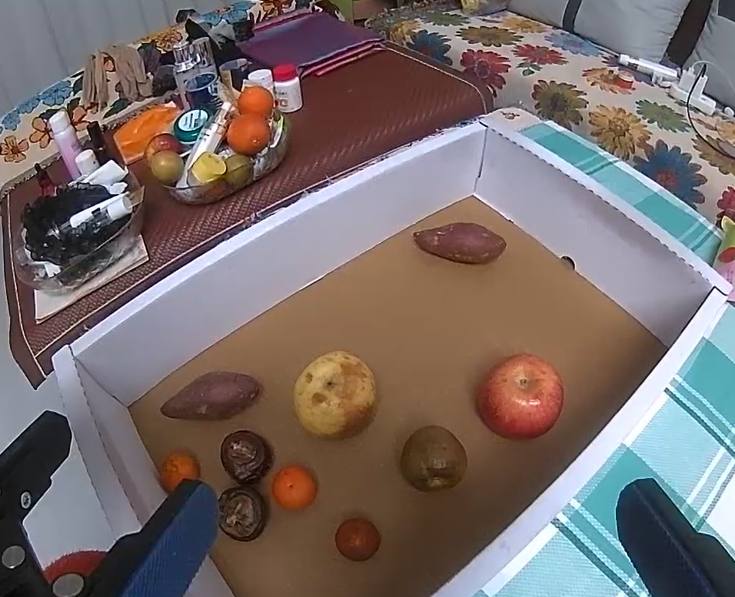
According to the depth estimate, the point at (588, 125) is 0.87 m from the camera.
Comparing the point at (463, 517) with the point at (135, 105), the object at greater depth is the point at (135, 105).
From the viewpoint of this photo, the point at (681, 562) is 0.07 m away.
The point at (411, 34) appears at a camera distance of 1.15 m.
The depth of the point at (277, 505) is 0.34 m.
